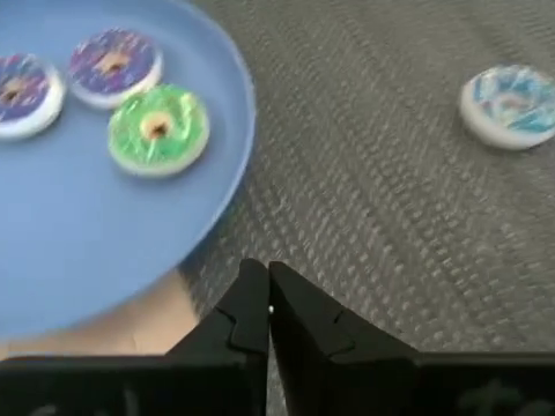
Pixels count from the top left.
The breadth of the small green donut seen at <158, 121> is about 4.7 cm.
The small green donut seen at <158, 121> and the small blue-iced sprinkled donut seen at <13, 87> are 8.1 cm apart.
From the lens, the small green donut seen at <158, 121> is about 18.1 cm away.
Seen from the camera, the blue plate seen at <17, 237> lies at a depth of 16.8 cm.
